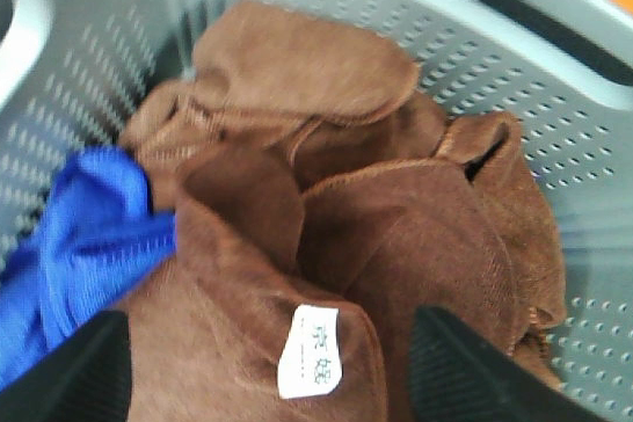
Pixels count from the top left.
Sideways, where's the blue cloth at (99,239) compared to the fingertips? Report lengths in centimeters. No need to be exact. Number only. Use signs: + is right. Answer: -7
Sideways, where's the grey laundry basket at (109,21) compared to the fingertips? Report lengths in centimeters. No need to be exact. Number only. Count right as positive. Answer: -5
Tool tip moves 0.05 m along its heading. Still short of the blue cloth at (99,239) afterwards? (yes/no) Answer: Yes
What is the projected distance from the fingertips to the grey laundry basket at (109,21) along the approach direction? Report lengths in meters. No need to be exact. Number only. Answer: 0.11
